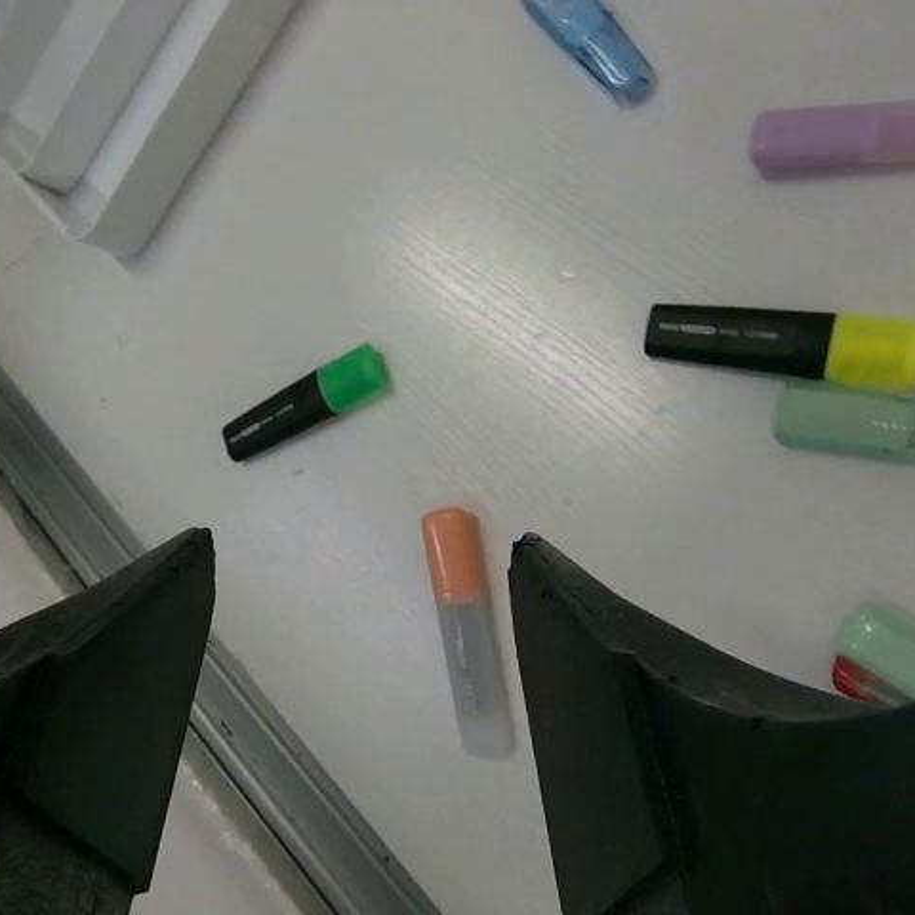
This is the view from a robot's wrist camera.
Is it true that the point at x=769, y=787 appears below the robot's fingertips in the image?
Yes.

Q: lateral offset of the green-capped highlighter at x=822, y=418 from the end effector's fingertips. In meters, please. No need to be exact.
0.18 meters to the right, more or less.

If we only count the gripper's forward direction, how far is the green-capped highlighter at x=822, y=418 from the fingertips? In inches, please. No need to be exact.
5 inches in the pointing direction.

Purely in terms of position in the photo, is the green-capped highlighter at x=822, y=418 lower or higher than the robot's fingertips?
The green-capped highlighter at x=822, y=418 is higher in the photo.

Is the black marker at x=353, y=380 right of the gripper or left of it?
left

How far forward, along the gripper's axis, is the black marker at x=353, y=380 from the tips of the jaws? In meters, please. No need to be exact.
Something like 0.20 meters.

